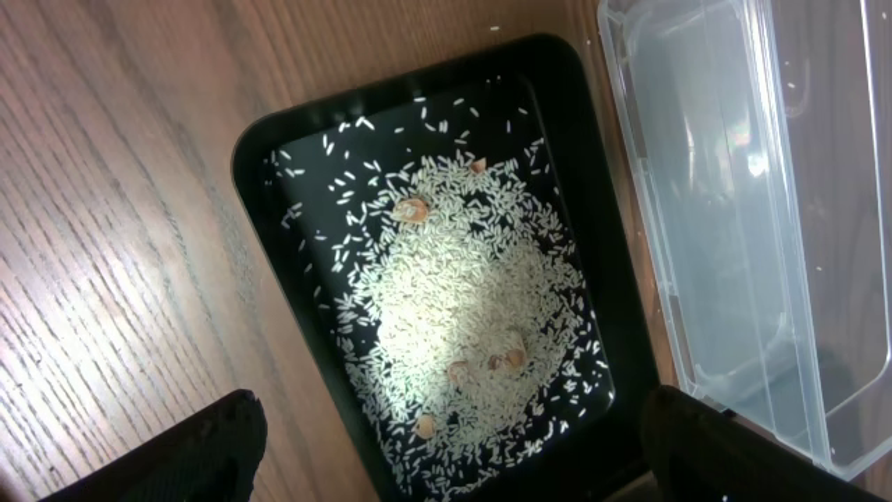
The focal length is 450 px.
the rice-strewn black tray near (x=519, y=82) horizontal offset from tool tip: right 4.3cm
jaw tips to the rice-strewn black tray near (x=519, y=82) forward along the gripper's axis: 22.4cm
